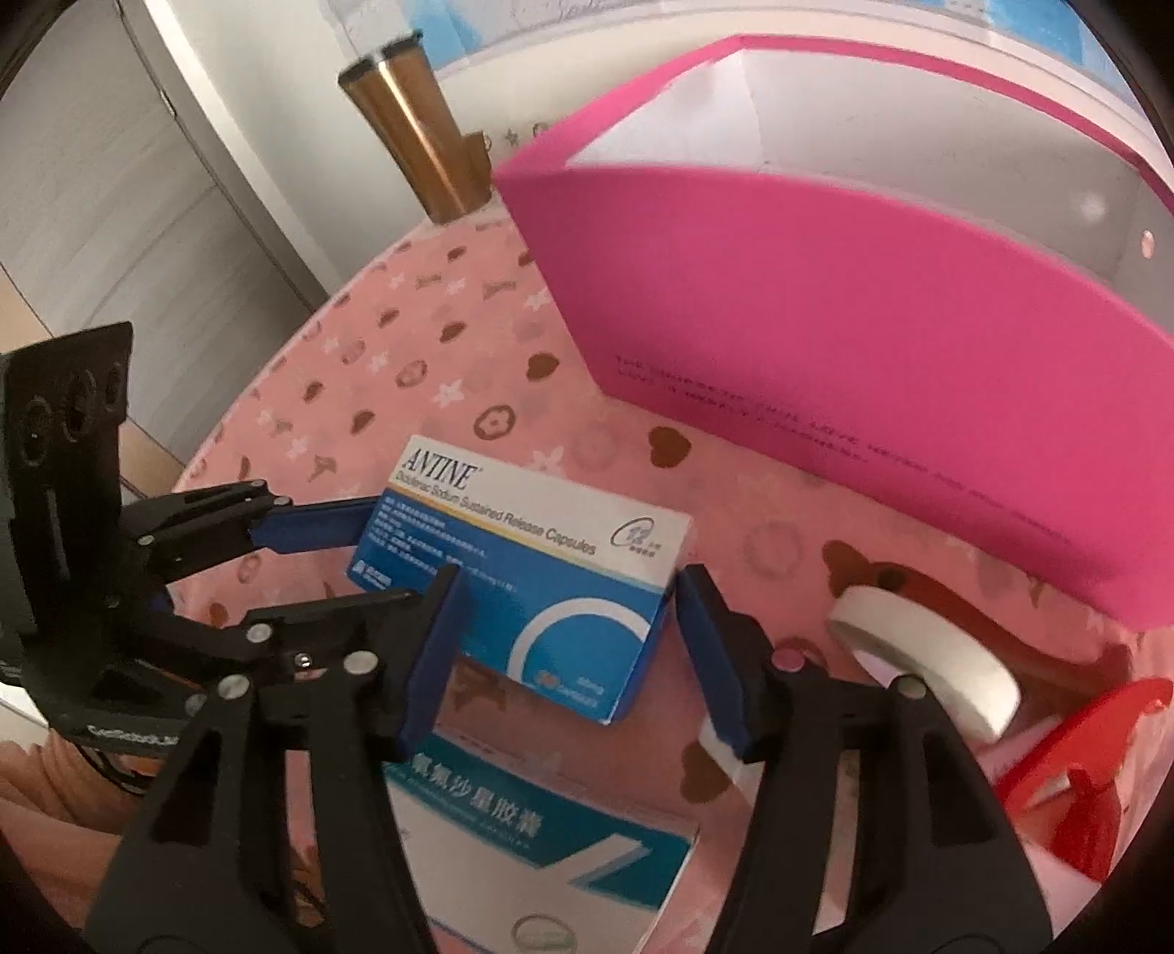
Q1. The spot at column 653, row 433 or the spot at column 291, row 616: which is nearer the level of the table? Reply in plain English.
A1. It's the spot at column 653, row 433.

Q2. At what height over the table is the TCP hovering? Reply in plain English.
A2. I'd estimate 1.8 cm.

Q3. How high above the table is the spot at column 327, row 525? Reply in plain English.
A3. Its height is 3.4 cm.

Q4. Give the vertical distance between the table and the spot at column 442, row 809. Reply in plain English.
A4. Its height is 1.7 cm.

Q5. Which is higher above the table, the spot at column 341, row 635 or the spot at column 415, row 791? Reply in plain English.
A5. The spot at column 341, row 635 is higher.

